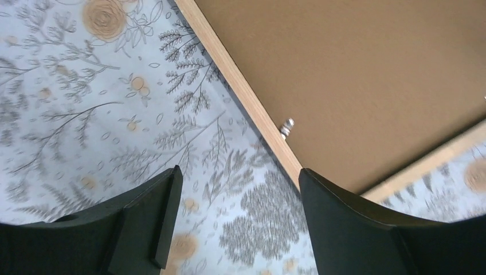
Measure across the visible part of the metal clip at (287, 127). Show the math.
Physical span ≈ 1.8 cm
Endpoints: (281, 135), (293, 120)
Span in the image = √((293 − 281)² + (135 − 120)²) = 19 px
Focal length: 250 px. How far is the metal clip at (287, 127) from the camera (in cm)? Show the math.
Distance = focal length × physical span / span in the image = 250 × 1.8 / 19 = 23.7 cm
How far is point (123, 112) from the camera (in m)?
0.241
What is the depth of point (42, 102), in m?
0.238
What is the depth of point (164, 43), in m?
0.230
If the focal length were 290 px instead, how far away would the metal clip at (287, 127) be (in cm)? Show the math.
Distance = focal length × physical span / span in the image = 290 × 1.8 / 19 = 27.5 cm
